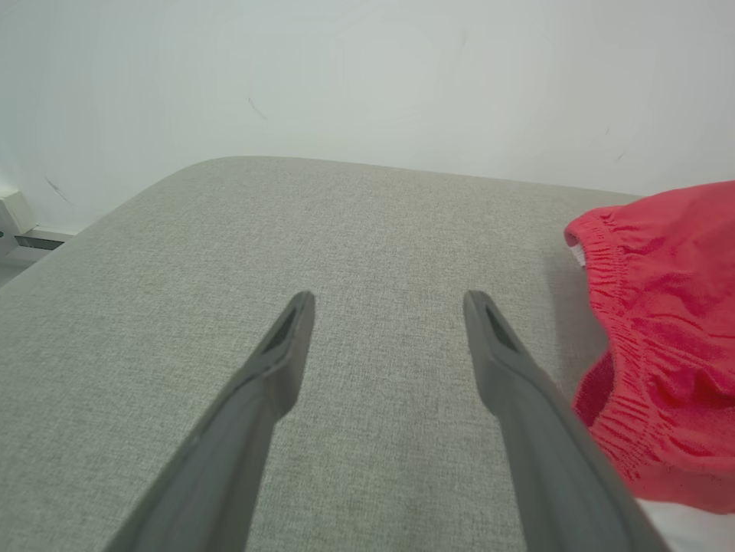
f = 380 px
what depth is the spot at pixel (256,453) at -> ~2.9 inches.
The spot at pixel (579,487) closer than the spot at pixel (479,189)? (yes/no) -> Yes.
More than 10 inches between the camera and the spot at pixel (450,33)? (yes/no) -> Yes.
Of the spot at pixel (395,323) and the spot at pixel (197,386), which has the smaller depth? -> The spot at pixel (197,386).
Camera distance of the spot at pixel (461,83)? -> ~21.7 inches.
